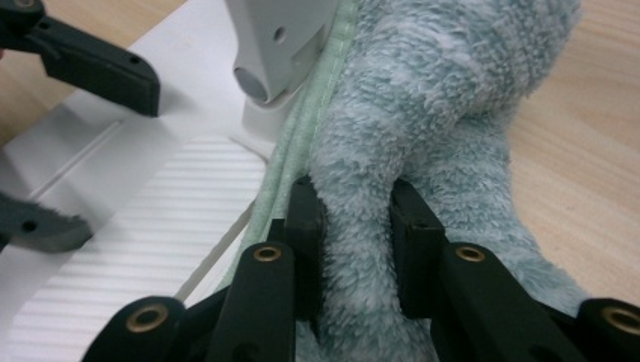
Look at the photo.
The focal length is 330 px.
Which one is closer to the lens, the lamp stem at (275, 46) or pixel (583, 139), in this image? the lamp stem at (275, 46)
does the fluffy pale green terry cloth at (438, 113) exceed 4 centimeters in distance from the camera yep
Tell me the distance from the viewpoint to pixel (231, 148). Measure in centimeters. 11.2 centimeters
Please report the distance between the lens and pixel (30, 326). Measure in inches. 3.6 inches
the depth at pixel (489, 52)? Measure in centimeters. 7.5 centimeters
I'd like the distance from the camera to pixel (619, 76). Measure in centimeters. 13.5 centimeters
